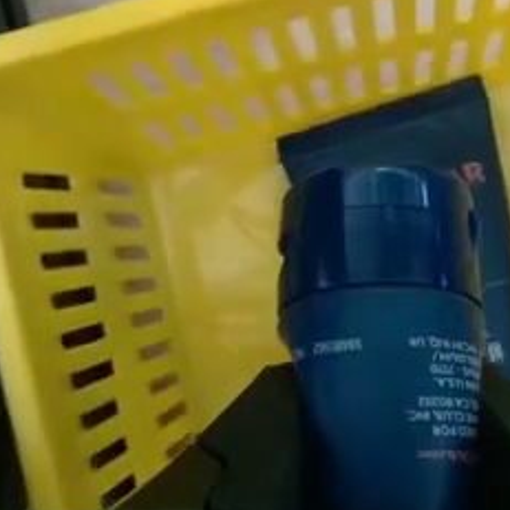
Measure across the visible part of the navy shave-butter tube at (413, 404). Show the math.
True span ~ 2.1 cm
Edge pixels: (302, 410), (477, 402)
Span in the image = sqrt((477 - 302)**2 + (410 - 402)**2) = 175 px
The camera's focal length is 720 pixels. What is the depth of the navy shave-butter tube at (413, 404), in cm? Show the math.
Depth = focal length * true span / span in the image = 720 * 2.1 / 175 = 8.6 cm
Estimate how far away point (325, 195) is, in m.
0.094
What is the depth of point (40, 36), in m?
0.105
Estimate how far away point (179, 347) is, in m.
0.163
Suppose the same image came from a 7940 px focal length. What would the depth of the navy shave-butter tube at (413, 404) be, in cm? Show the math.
Depth = focal length * true span / span in the image = 7940 * 2.1 / 175 = 95.3 cm
